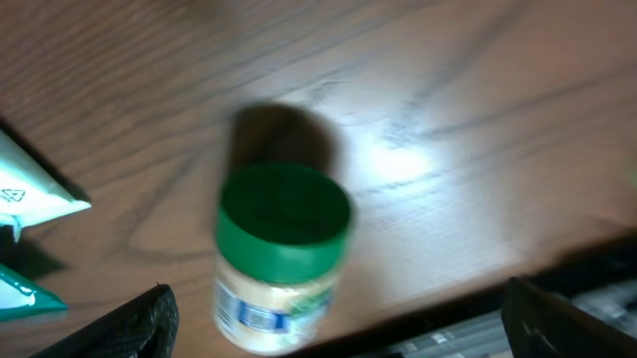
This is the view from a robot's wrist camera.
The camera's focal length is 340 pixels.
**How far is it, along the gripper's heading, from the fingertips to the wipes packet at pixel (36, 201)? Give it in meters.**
About 0.087 meters.

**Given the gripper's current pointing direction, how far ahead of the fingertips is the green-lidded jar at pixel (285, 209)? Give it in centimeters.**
About 6.1 centimeters.

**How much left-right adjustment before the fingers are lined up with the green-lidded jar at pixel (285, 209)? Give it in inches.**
Left 0.8 inches.

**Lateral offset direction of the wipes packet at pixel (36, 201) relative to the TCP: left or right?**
Left.

